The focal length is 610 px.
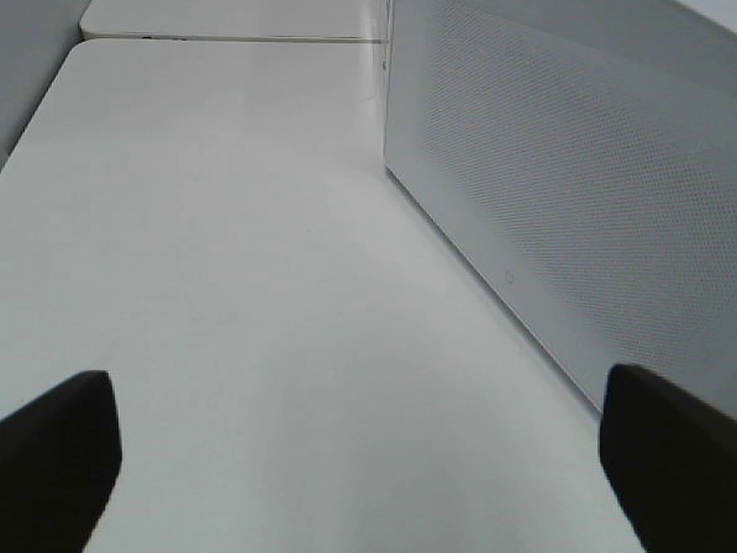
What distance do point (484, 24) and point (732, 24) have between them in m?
0.149

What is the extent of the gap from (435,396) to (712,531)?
306mm

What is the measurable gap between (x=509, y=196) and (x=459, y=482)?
0.578 feet

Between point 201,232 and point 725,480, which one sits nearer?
point 725,480

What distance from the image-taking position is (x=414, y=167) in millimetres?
488

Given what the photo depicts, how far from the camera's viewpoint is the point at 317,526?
34.3 centimetres

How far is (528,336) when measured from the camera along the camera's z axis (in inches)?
16.67

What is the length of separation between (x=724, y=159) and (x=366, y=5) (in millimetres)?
558

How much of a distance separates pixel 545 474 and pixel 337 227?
0.237 metres

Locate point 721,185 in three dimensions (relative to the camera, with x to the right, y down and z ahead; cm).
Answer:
(14.6, -3.8, 25.4)

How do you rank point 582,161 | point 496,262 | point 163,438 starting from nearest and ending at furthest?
point 582,161, point 163,438, point 496,262

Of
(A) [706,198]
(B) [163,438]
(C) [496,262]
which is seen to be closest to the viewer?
(A) [706,198]

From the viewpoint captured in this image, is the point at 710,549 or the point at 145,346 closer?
the point at 710,549

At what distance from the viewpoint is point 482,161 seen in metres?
0.402

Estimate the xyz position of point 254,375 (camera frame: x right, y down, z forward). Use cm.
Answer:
(-7.5, 6.5, 40.3)

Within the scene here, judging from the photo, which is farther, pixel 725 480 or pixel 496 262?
pixel 496 262

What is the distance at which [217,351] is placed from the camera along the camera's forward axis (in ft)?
1.363

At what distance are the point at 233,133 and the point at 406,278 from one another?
0.760ft

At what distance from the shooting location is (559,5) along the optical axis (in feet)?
0.966

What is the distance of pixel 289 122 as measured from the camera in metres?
0.574

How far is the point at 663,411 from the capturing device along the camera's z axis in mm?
102

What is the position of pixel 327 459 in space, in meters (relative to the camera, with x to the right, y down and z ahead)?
(-0.024, 0.109, 0.368)

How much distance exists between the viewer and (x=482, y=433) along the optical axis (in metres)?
0.379
